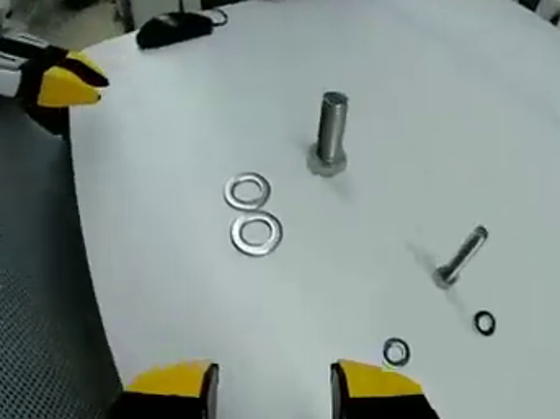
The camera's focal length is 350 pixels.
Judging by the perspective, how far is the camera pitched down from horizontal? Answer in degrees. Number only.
53
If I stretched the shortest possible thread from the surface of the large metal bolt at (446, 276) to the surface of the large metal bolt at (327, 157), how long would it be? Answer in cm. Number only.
11
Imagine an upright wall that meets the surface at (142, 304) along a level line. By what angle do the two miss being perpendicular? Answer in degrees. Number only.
0
